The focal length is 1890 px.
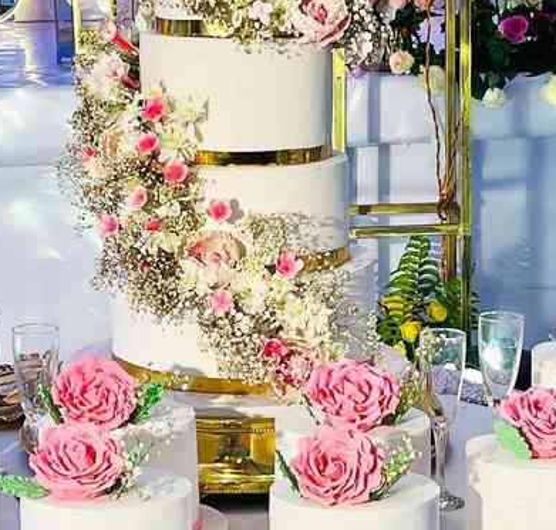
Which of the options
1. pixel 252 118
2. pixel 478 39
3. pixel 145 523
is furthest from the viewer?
pixel 478 39

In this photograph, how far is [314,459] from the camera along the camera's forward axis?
2.04 metres

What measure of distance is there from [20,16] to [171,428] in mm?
4035

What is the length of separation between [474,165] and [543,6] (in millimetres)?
456

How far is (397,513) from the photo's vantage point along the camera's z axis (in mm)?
2032

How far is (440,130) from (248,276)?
2148mm

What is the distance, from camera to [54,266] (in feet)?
15.3

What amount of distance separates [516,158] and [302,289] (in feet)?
8.15

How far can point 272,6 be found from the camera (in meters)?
2.46

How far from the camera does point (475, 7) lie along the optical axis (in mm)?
4731

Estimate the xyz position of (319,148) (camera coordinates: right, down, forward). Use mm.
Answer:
(56, -159, 2571)

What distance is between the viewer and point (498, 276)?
5.06 metres

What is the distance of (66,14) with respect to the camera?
478cm

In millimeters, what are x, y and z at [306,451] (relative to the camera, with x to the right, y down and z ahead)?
(31, 201, 2057)

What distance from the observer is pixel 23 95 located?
14.3 ft

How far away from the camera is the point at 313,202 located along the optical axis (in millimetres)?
2560

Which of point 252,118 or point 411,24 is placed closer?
point 252,118

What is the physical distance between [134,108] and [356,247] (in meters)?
0.45

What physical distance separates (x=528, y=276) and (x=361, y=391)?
2922mm

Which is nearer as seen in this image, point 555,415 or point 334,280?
point 555,415

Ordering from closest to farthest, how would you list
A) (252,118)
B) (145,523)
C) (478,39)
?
(145,523) → (252,118) → (478,39)

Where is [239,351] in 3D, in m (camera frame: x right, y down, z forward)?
(-0.05, 0.12, 2.53)
